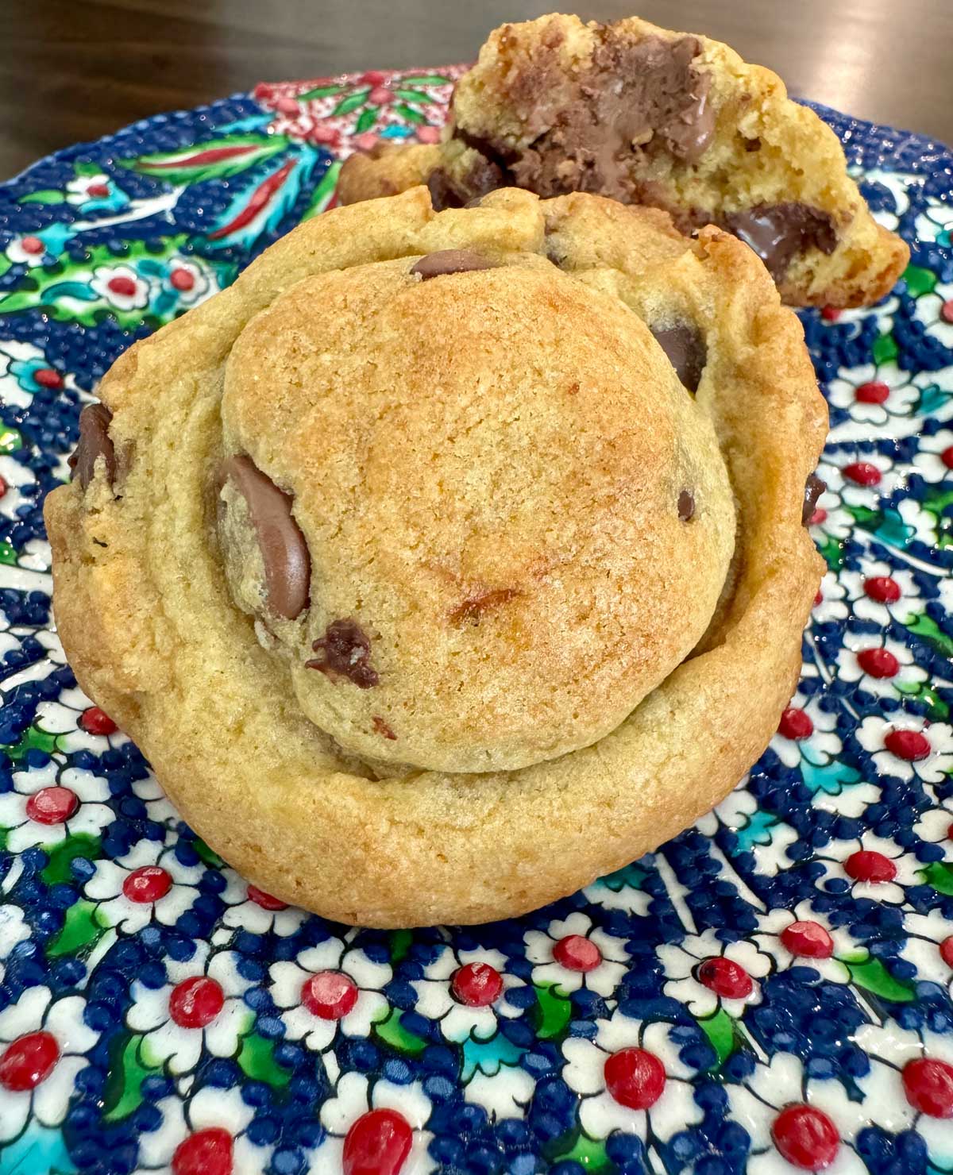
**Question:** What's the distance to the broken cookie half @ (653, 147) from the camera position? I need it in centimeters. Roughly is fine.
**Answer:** 19 centimeters

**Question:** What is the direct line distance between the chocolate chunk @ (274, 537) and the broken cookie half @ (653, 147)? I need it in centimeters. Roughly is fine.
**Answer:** 8 centimeters

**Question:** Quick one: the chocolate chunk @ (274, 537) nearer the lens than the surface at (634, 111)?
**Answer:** Yes

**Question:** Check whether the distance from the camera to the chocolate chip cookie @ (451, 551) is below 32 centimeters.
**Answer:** Yes

